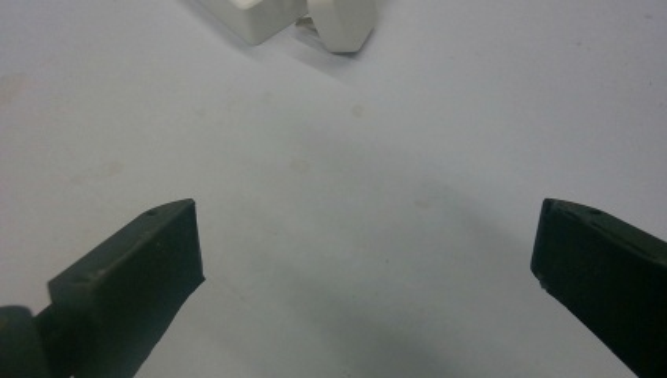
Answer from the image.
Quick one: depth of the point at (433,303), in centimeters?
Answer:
13.3
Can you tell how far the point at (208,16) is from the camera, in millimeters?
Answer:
206
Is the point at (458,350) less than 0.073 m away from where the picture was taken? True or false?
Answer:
false
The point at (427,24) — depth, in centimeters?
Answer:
20.0
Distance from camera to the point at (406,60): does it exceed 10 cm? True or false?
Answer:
true
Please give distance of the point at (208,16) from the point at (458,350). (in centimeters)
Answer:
22.0
